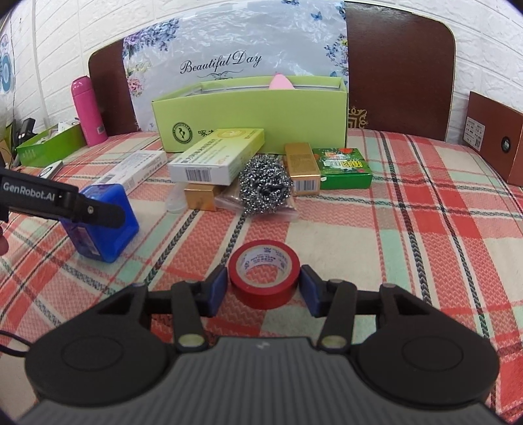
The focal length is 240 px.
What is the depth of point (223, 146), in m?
0.254
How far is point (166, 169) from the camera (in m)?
0.322
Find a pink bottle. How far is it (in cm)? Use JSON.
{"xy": [82, 92], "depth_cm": 43.9}
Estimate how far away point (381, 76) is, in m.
0.346
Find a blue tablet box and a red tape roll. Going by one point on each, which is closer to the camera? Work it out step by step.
Blue tablet box: at (97, 242), depth ≈ 16.6 cm
Red tape roll: at (275, 294), depth ≈ 12.1 cm
Depths: 12.1 < 16.6
Answer: red tape roll
